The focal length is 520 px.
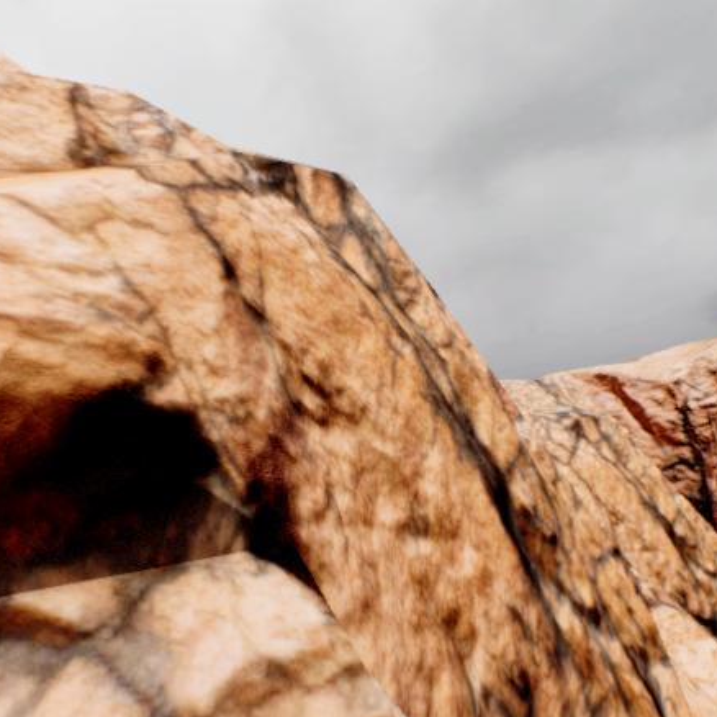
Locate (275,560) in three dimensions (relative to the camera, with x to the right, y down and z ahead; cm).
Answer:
(-66, 162, 405)

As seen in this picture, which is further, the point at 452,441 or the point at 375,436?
the point at 452,441

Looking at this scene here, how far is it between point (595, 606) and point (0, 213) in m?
11.0

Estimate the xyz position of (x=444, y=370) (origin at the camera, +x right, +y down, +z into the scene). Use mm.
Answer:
(1475, 236, 9286)

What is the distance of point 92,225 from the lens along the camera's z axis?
184 inches

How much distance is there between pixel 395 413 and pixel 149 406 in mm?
4176

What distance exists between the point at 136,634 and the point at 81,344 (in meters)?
1.97

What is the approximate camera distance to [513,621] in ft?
24.4

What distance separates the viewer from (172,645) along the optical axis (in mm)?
3061

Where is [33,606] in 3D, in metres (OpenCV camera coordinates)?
(-2.10, 1.60, 3.15)

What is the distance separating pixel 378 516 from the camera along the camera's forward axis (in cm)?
604

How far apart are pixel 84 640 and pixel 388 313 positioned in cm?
670

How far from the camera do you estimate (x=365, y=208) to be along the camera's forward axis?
1020 cm

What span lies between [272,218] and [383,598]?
5265mm

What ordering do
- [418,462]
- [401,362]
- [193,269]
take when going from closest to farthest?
[193,269] → [418,462] → [401,362]

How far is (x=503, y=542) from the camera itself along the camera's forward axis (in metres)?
8.22

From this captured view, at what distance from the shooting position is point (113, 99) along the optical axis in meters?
7.81

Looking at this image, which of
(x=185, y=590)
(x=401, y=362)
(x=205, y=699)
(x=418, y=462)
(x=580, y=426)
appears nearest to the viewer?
(x=205, y=699)

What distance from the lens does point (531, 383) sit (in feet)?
119

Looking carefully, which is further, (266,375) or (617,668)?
(617,668)

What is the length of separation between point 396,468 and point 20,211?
496cm

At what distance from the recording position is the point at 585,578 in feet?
33.1
